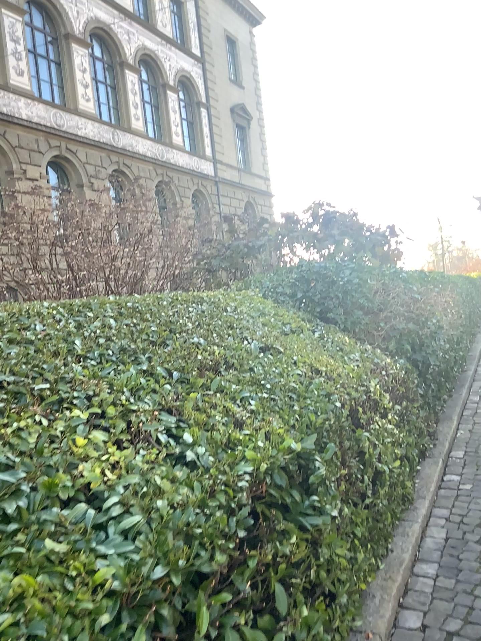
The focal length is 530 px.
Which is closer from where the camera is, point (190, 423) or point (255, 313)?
point (190, 423)

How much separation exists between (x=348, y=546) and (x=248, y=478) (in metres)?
1.02

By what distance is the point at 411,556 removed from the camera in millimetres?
2896

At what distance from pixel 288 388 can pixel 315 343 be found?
93 cm

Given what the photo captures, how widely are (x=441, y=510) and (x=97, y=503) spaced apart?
2.71 metres

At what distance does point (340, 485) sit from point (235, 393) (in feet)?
2.42

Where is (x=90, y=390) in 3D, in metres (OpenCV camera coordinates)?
(-0.54, 0.28, 1.94)

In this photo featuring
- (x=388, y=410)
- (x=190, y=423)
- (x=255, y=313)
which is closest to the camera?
(x=190, y=423)

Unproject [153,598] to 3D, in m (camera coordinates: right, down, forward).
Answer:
(-0.21, 0.69, 1.30)

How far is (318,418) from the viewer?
2.42 m

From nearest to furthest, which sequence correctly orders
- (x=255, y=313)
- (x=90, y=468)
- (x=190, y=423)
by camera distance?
(x=90, y=468), (x=190, y=423), (x=255, y=313)

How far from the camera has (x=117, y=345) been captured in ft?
8.07

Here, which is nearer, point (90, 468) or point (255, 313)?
point (90, 468)

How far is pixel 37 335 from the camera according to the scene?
2295mm

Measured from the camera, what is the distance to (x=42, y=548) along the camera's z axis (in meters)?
1.23

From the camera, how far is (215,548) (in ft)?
5.06

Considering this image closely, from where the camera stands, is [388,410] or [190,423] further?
[388,410]

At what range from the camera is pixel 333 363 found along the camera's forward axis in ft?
10.6

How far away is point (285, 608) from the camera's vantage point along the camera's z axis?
5.81 feet

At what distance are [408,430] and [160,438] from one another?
2481 millimetres

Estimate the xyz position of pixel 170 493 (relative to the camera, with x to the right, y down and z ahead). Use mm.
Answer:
(-196, 509, 1506)

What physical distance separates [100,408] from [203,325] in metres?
1.37

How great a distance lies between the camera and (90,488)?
1476 millimetres
